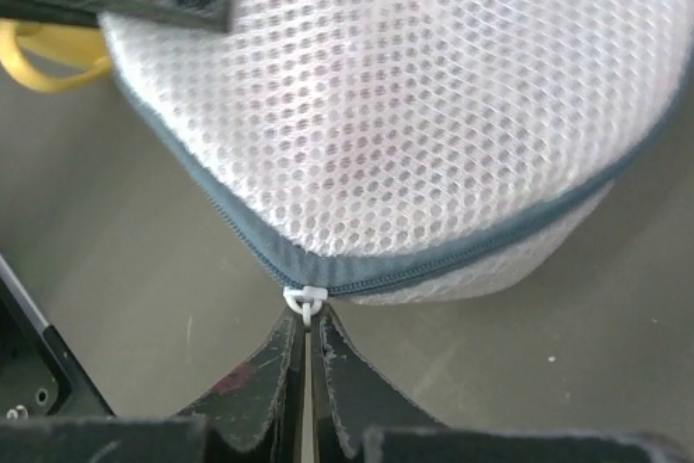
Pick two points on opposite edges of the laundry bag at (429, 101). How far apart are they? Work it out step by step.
Physical span: about 13.3 cm
Endpoints: (132, 101), (673, 101)
Span in the image = 673 - 132 = 541 px
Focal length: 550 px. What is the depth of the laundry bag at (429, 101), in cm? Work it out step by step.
Depth = focal length * physical span / span in the image = 550 * 13.3 / 541 = 13.5 cm
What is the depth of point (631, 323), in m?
0.22
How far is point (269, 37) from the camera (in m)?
0.13
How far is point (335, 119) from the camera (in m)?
0.13
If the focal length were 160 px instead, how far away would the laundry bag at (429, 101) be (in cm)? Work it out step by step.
Depth = focal length * physical span / span in the image = 160 * 13.3 / 541 = 3.9 cm
